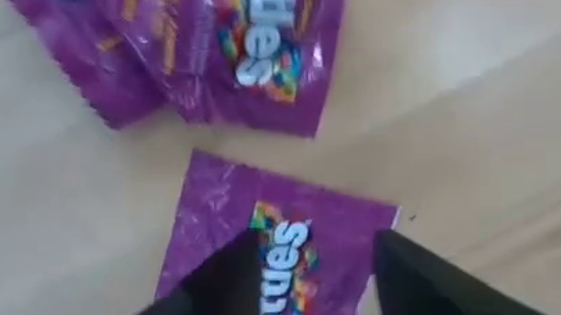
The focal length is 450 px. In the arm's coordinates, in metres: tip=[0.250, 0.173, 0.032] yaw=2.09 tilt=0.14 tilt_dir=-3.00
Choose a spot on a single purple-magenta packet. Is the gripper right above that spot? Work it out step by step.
Single purple-magenta packet: at (279, 265)
Where the gripper would land: (309, 208)
Offset right in the image ~ -0.010 m
Offset up in the image ~ -0.019 m
Image right, in the arm's axes = (cos(yaw), sin(yaw)) = (cos(2.09), sin(2.09)) = (-0.496, 0.868)
Image up, in the arm's axes = (-sin(yaw), cos(yaw)) = (-0.868, -0.496)
Move = offset right * image right + offset up * image up = -0.010 * (-0.496, 0.868) + (-0.019) * (-0.868, -0.496) = (0.021, 0.001) m
New position = tip + move = (0.250, 0.173) + (0.021, 0.001) = (0.271, 0.174) m
Distance to move = sqrt(0.021**2 + 0.001**2) = 0.021 m
Lined up (within 0.02 m)? 0.021 >= 0.02, so no
